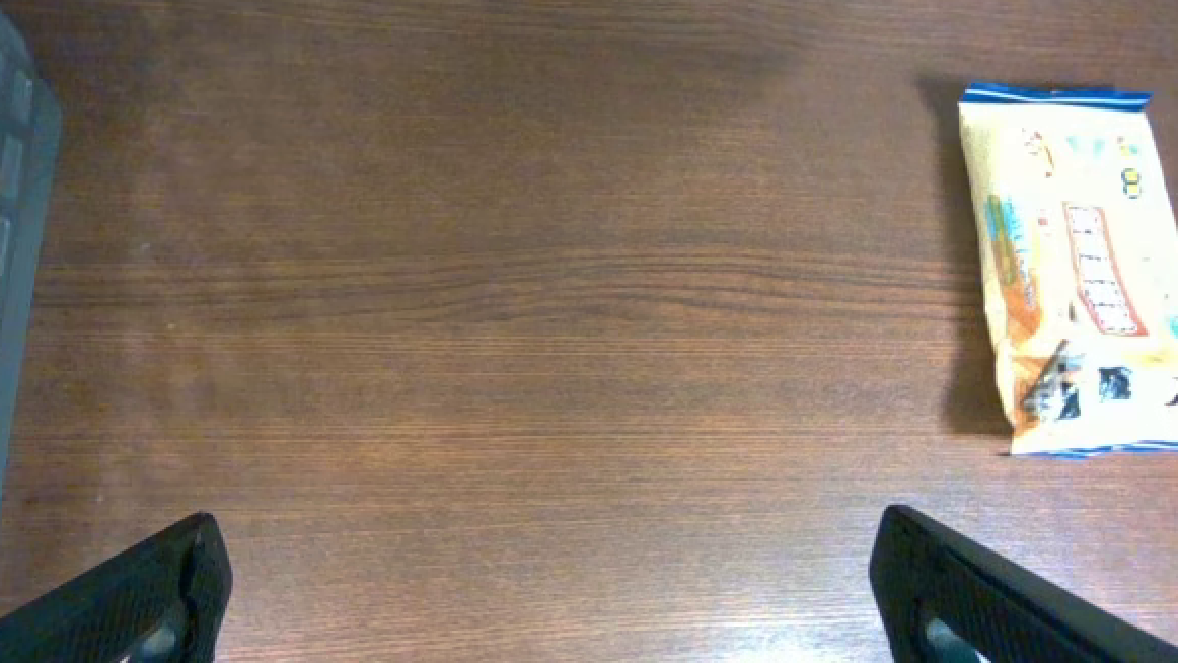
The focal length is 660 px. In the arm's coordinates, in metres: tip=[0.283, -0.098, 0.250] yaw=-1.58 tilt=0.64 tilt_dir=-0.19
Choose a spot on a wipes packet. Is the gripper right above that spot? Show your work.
Wipes packet: pixel (1091, 305)
Going straight down, the gripper lands at: (489, 460)
Offset right in the picture ≈ 0.343 m
Offset up in the picture ≈ 0.088 m
Picture right, in the arm's axes = (cos(yaw), sin(yaw)) = (cos(-1.58), sin(-1.58)) = (-0.009, -1.000)
Picture up, in the arm's axes = (-sin(yaw), cos(yaw)) = (1.000, -0.009)
Move = offset right × picture right + offset up × picture up = 0.343 × (-0.009, -1.000) + 0.088 × (1.000, -0.009) = (0.085, -0.344) m
Target = tip + move = (0.283, -0.098) + (0.085, -0.344) = (0.368, -0.442) m
Distance to move = √(0.085² + (-0.344)²) = 0.354 m
Lined up (within 0.02 m)? 0.354 ≥ 0.02, so no
